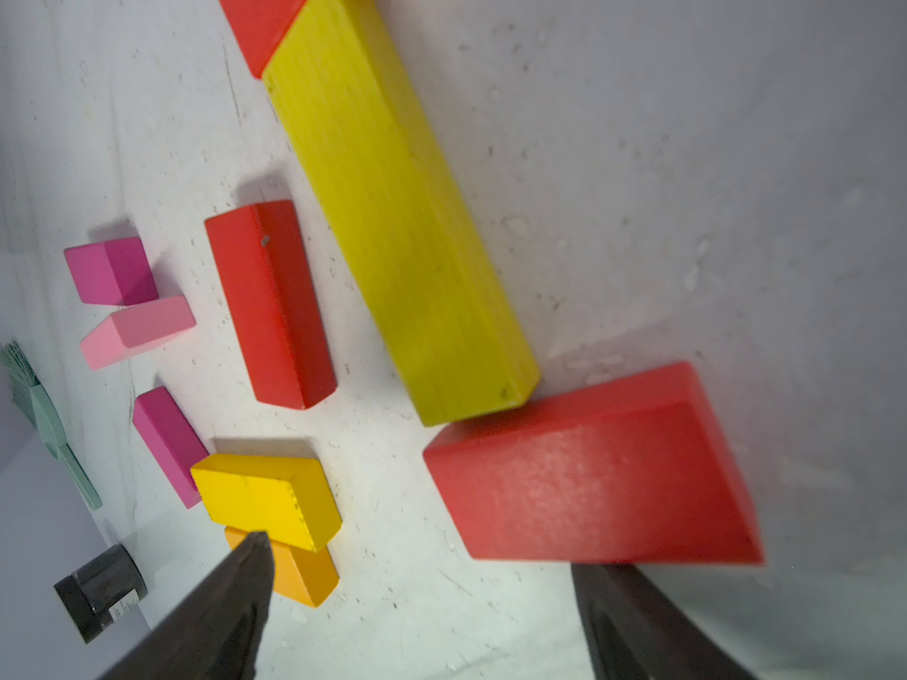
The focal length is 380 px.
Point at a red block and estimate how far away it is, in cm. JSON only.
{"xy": [588, 471], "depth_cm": 7.3}
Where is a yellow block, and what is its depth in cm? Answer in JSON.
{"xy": [401, 224], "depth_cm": 8.1}
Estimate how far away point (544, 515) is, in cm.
8.2
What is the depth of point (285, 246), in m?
0.115
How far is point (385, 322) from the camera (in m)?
0.092
